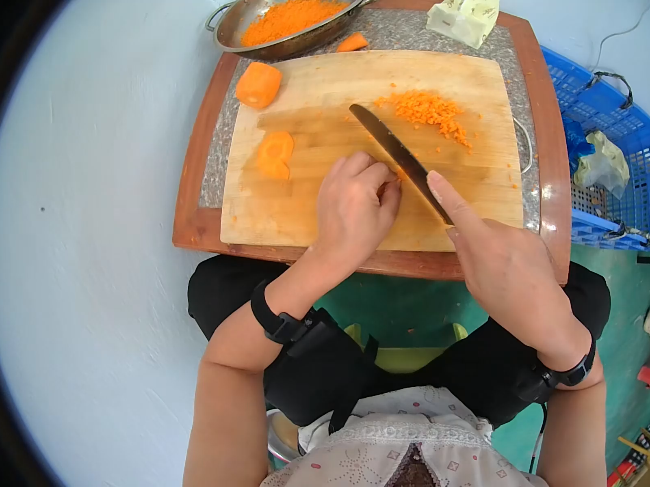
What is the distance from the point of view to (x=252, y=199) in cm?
30.2

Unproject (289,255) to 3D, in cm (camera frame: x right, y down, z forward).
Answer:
(-4.4, 1.5, 31.1)

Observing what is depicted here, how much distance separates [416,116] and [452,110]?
1.82 inches

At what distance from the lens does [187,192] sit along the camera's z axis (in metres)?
0.354

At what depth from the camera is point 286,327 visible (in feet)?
0.806

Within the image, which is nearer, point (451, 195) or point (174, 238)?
point (451, 195)

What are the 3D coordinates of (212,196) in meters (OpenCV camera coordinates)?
(-0.168, -0.068, 0.339)

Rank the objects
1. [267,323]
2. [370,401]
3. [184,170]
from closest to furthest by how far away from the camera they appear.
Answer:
[267,323], [370,401], [184,170]

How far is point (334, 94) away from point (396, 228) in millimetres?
188

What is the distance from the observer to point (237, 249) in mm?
328

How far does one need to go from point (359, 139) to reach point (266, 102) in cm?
13.5

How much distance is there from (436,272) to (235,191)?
0.270m

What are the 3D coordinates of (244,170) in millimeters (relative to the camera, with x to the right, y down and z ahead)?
(-108, -94, 306)

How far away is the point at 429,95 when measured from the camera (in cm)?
24.2

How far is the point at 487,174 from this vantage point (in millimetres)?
229

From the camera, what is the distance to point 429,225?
24.8 centimetres

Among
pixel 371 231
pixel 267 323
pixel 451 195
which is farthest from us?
pixel 267 323

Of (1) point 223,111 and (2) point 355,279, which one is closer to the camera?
(1) point 223,111

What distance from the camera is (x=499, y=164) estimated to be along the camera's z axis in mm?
225

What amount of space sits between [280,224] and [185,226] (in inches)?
7.18

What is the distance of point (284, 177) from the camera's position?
0.291 meters

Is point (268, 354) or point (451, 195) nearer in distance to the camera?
point (451, 195)

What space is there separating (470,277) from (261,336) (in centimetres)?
20.9
